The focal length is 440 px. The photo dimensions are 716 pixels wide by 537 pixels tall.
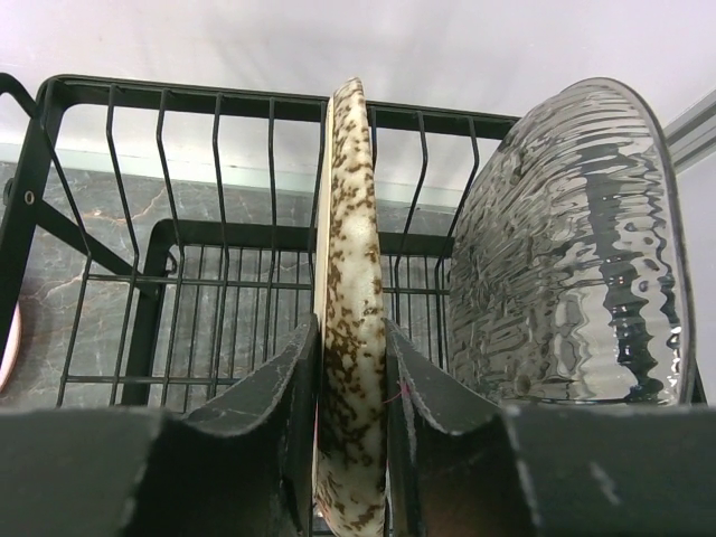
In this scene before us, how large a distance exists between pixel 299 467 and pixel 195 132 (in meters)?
0.40

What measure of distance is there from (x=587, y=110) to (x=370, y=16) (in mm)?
222

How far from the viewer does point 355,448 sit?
11.8 cm

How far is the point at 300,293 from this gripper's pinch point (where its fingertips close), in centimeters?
28.0

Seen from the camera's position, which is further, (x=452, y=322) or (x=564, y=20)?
(x=564, y=20)

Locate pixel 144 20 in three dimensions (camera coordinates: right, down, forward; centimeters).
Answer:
(-14.8, -17.5, 30.4)

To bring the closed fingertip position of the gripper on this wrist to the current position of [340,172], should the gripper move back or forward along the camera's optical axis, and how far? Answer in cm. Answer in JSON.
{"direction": "back", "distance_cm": 2.1}

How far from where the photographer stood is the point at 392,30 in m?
0.30

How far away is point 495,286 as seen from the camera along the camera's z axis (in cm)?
15.4

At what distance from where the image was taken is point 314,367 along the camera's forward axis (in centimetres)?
12.5

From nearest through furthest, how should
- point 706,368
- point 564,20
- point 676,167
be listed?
point 564,20
point 706,368
point 676,167

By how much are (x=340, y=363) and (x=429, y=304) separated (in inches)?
12.84

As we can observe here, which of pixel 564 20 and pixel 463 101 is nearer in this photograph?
pixel 564 20

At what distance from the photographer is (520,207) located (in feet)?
0.45

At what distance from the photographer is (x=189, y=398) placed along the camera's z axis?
38.2 cm

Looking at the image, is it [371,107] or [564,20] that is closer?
[371,107]

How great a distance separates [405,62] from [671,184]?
10.65 inches

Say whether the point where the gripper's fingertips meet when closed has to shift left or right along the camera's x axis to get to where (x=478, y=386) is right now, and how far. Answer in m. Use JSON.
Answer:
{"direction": "right", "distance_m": 0.048}

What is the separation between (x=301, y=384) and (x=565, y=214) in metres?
0.08

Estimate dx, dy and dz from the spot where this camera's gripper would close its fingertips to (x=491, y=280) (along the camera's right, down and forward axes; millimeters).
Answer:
(51, -17, 9)

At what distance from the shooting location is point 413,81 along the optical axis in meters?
0.35

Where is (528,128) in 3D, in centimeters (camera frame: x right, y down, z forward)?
(5.6, -4.6, 14.1)

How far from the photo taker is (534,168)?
5.18 inches

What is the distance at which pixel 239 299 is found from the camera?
41.5cm

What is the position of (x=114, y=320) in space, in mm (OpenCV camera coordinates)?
(-221, 47, 398)

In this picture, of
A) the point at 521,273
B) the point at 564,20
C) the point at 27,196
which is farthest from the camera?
the point at 564,20

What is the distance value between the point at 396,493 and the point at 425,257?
0.34 metres
